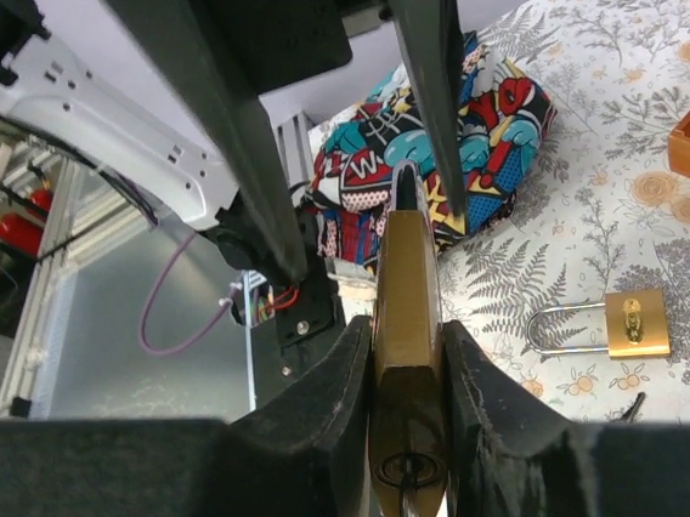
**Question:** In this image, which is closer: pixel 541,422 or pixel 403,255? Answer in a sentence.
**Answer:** Pixel 541,422 is in front.

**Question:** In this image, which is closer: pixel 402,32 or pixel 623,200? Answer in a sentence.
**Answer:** Pixel 402,32 is in front.

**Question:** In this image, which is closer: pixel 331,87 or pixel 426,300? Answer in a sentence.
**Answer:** Pixel 426,300 is in front.

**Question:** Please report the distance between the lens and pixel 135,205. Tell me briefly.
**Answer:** Somewhere near 34.8 in.

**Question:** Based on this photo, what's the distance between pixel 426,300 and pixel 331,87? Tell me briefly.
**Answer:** Close to 29.8 in.

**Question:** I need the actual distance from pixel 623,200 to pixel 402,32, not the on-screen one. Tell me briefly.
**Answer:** Estimated: 16.1 in.

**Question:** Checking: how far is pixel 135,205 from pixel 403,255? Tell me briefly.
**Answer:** ~33.0 in

